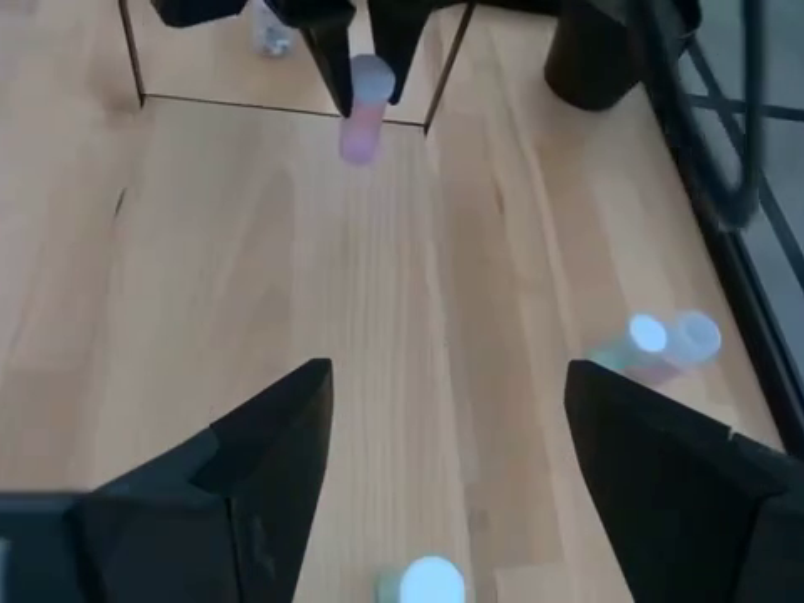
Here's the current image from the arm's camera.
What's the horizontal offset of the round whitish cap at column 649, row 334 from the tool tip in this view, in cm?

right by 15.1

Should the jaws be shifted right to match up with the small bottle at column 372, row 74?

no

Question for the scene: gripper goes 12 cm ahead in its facing direction — is the round whitish cap at column 649, row 334 still beyond it?

yes

To have my jaws aim straight at the small bottle at column 372, row 74, which way in my camera view: up or down?

up

Give the along-axis distance from the fingertip plane to the small bottle at column 372, row 74. Give it in cm.

20.5

